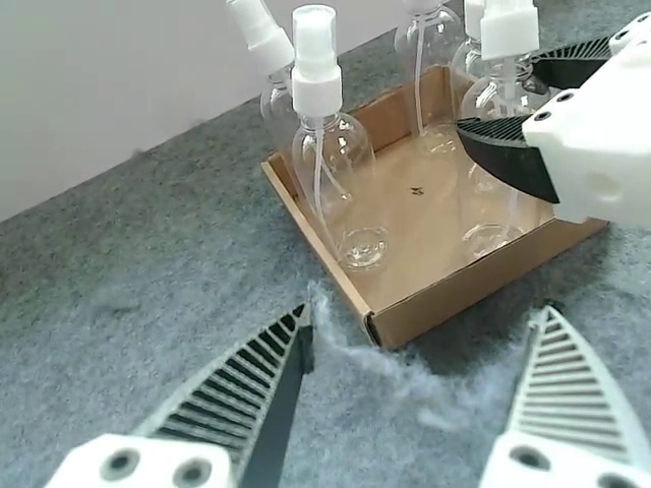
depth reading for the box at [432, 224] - 28.6 centimetres.
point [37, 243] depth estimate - 39.6 centimetres.
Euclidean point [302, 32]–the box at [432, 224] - 14.8 centimetres.
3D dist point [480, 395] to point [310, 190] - 13.2 centimetres.
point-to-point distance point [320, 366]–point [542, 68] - 17.7 centimetres.
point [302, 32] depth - 18.1 centimetres.
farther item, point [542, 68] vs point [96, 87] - Point [96, 87].
